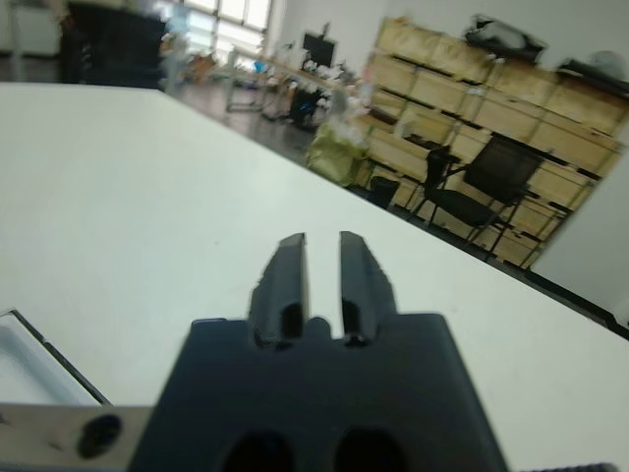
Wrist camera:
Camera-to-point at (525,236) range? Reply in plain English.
Roughly 2.36 m from the viewpoint.

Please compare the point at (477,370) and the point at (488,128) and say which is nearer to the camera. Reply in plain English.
The point at (477,370) is closer to the camera.

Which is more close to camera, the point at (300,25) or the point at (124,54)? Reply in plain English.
That's the point at (124,54).

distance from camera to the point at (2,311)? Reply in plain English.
I'd say 0.20 m.

